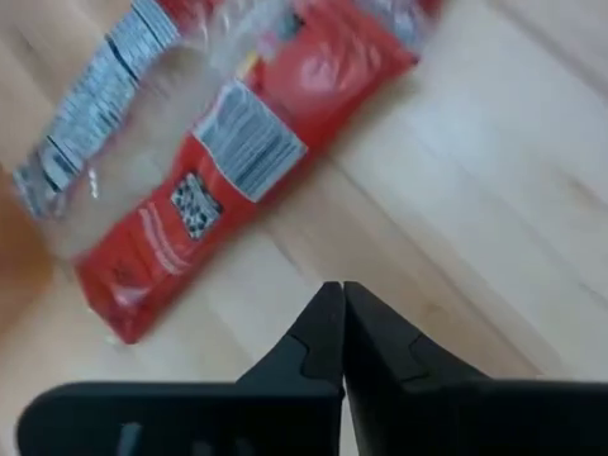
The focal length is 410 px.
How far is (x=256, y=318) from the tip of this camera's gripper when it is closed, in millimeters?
66

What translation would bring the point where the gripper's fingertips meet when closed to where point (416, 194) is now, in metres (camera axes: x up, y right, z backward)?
(0.031, 0.032, -0.041)

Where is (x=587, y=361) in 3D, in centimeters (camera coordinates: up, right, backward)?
(-4.3, 9.1, -13.1)

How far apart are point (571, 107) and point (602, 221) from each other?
0.128 ft

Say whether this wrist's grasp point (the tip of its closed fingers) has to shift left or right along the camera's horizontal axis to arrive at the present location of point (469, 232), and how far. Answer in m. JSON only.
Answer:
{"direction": "right", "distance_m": 0.049}

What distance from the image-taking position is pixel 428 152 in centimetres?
14.9

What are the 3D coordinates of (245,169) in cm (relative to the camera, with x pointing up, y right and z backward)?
(2.1, -2.1, -14.6)

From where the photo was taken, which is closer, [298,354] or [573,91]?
[298,354]

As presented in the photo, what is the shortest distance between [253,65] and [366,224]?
0.235ft

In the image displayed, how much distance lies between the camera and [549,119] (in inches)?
5.44

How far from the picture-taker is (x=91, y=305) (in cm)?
17.3

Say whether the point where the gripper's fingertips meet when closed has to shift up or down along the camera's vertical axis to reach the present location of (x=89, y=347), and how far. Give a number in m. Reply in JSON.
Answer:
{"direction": "down", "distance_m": 0.038}

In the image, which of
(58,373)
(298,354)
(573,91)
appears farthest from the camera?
(58,373)

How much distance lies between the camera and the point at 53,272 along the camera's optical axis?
0.20 metres

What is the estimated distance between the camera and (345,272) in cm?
15.6

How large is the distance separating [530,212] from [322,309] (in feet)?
0.30

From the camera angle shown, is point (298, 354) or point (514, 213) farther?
point (514, 213)

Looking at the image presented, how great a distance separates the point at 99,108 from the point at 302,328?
14.9cm

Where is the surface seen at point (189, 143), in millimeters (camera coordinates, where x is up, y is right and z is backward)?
(32, -44, -157)

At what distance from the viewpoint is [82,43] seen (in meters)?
0.20

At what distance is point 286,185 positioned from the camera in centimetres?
15.9

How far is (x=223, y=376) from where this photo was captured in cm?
16.9

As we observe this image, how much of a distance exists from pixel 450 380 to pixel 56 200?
0.19 meters

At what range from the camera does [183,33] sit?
16.0cm

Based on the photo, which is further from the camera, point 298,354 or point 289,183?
point 289,183

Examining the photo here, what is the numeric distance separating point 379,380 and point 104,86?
0.17 metres

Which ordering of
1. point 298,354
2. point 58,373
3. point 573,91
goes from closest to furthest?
point 298,354 → point 573,91 → point 58,373
